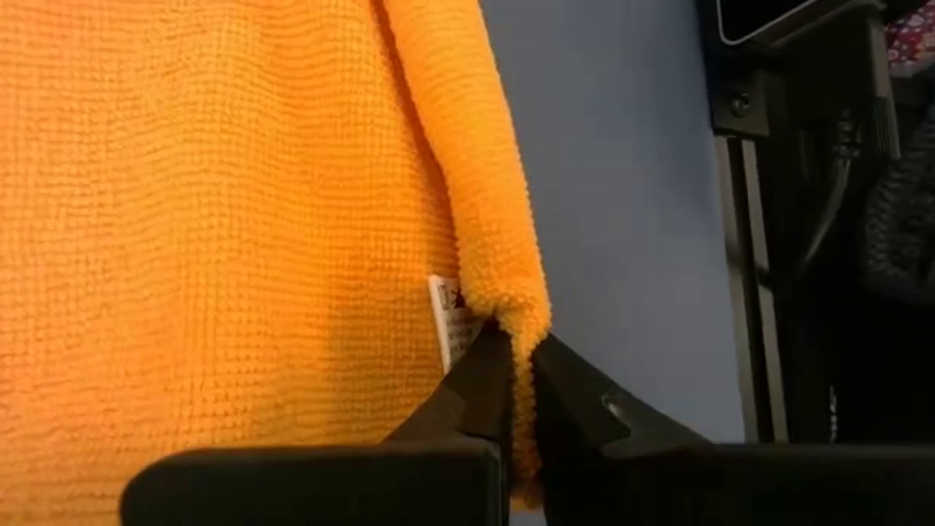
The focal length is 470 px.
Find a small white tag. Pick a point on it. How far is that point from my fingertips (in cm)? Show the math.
Where the fingertips would meet: at (515, 349), depth ~ 11.0 cm
Small white tag: at (449, 317), depth ~ 10.1 cm
Ahead = object depth - fingertip depth = 10.1 - 11.0 = -0.9 cm
Right of the fingertips ~ -1.5 cm
Down from the fingertips ~ -0.8 cm
Distance = sqrt(ahead**2 + right**2 + down**2) = sqrt((-0.9)**2 + (-1.5)**2 + (-0.8)**2) = 1.9 cm
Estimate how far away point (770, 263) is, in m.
0.143
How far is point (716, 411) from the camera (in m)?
0.131
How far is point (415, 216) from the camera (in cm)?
10.4
